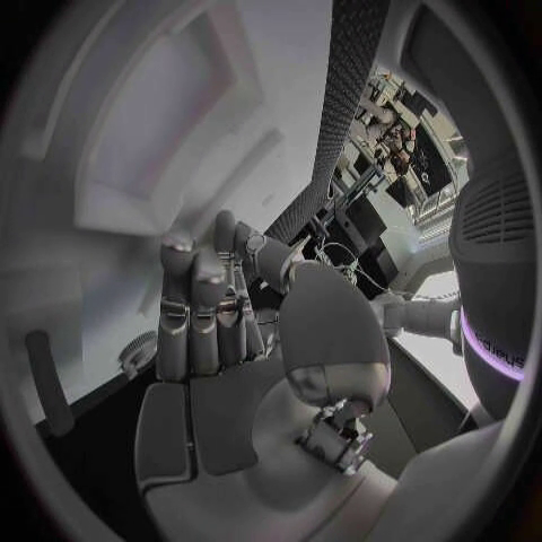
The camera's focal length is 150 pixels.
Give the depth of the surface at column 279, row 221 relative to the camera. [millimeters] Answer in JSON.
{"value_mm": 294}
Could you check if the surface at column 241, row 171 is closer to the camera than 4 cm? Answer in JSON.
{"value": false}
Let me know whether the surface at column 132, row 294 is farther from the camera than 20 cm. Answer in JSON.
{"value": false}
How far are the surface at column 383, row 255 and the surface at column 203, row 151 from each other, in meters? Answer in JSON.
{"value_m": 3.216}
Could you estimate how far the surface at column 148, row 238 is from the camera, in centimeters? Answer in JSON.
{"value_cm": 7.4}
